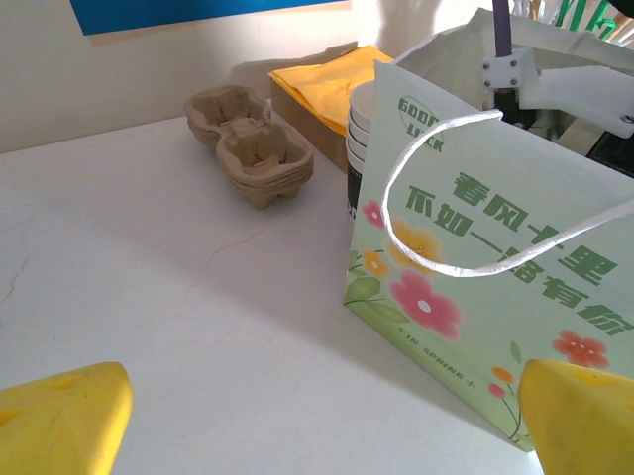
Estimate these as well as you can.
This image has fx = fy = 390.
Which one is more distant from the lens: the bag at (475,288) or the spot at pixel (135,412)? Answer: spot at pixel (135,412)
Estimate depth: the spot at pixel (164,358). (Unit: meters) Roughly is fine. Digits only. Answer: 0.37
Need the closer of the spot at pixel (456,19) and the spot at pixel (263,189) to the camera. Answer: spot at pixel (263,189)
How far is the spot at pixel (576,237) away from the spot at pixel (28,165), in meters? Roughly is fine. Digits only. Answer: 0.64
the depth at the spot at pixel (44,77), in meters? Roughly is fine. Digits only. Answer: 0.53
Say the depth of the spot at pixel (28,165). (Unit: meters) Roughly is fine. Digits only. Answer: 0.54
